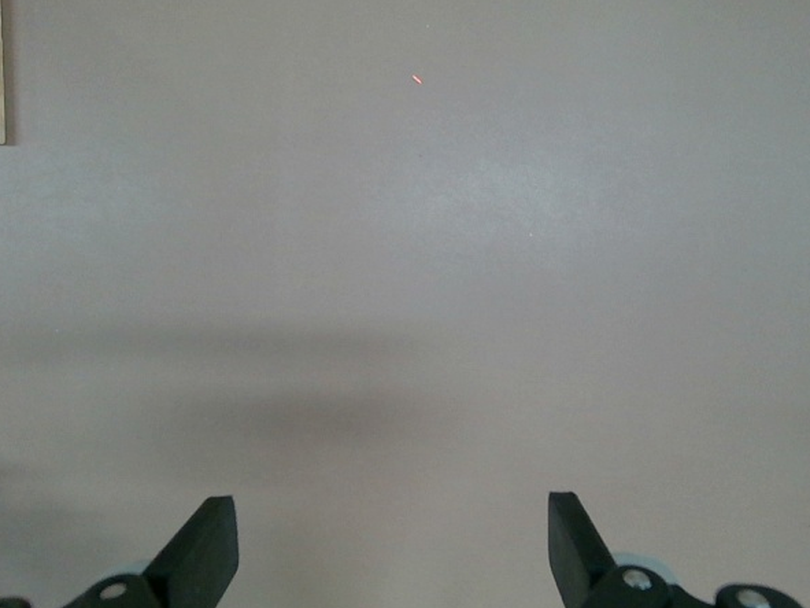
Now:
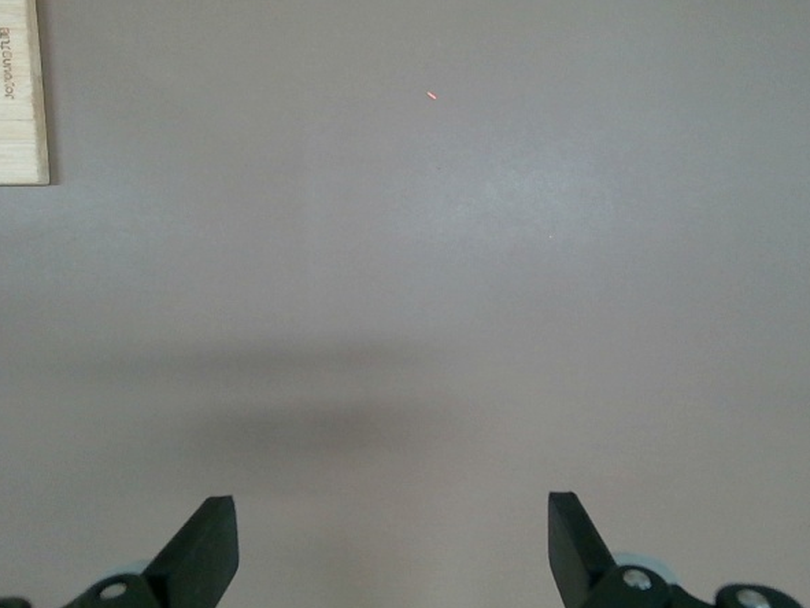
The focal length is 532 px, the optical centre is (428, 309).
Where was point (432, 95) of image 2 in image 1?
[417, 79]
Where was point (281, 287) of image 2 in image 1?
[247, 269]
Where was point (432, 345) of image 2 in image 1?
[402, 339]
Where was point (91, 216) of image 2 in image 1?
[49, 181]
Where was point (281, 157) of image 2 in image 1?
[255, 132]
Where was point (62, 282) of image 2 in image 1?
[14, 249]
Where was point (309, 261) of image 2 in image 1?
[278, 244]
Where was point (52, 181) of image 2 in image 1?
[8, 141]
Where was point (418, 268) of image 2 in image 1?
[392, 258]
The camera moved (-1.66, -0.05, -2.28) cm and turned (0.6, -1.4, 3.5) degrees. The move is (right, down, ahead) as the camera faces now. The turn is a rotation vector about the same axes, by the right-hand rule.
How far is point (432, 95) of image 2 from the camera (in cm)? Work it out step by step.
Match in image 1: (417, 79)
Lens distortion: small
Corrected for the turn = (417, 79) rotated by (-0.6, 1.4, -3.5) degrees = (416, 86)
Parallax in x = 416 - 432 = -16 px
Pixels from centre = 416 - 428 = -12 px
Depth = (focal length * move right - pixels from centre * move ahead) / parallax = (532 * (-1.66) - (-12) * (-2.28)) / (-16) = (-883.12 - 27.36) / (-16) = -910.48 / (-16) = 56.9 cm
